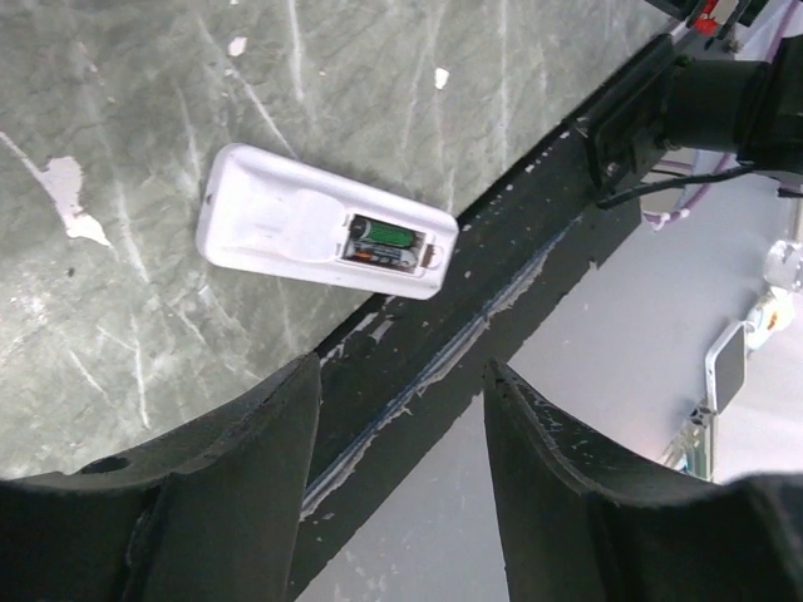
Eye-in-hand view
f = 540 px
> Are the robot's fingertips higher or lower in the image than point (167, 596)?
The robot's fingertips are higher in the image.
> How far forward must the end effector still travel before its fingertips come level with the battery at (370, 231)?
10.4 cm along the approach axis.
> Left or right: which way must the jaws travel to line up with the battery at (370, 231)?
It's left for the battery at (370, 231).
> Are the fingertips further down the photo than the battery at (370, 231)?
Yes.
